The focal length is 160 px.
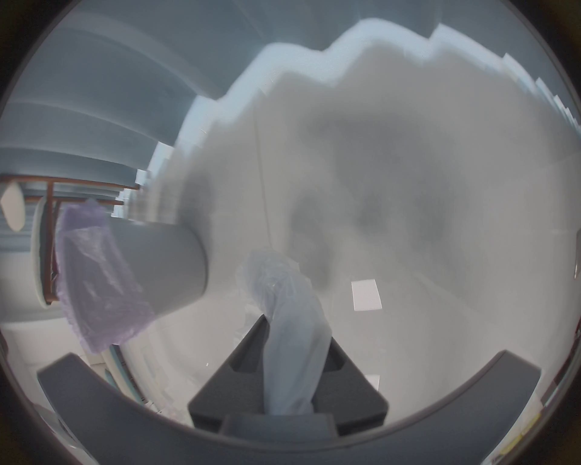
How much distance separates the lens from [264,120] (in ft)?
0.776

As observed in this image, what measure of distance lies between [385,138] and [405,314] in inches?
8.67

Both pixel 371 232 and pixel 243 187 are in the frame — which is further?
pixel 243 187

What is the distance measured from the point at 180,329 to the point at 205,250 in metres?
0.296

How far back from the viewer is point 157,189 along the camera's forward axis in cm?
41.1

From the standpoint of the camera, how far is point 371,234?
0.174 metres

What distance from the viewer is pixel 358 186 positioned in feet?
0.592

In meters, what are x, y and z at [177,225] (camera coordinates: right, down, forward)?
(-0.235, -0.014, 0.287)

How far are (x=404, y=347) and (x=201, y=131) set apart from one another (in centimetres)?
56.1

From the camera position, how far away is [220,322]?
0.924ft

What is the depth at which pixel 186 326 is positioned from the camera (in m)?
0.344

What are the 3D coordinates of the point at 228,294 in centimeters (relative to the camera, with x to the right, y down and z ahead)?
(-11.4, 11.5, 27.1)

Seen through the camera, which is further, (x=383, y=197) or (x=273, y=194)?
(x=273, y=194)

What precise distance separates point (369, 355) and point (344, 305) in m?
0.087

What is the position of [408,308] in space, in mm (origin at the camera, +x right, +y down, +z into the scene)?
(146, 94, 152)

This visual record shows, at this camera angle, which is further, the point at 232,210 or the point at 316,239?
the point at 232,210

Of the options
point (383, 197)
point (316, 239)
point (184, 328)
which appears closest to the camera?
point (383, 197)

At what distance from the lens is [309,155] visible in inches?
8.12

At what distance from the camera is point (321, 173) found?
20.0 cm

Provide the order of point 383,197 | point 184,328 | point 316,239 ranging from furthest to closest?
point 184,328
point 316,239
point 383,197

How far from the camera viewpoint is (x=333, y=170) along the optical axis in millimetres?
193

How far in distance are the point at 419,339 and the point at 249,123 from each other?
43.2cm

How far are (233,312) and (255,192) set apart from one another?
0.221 meters
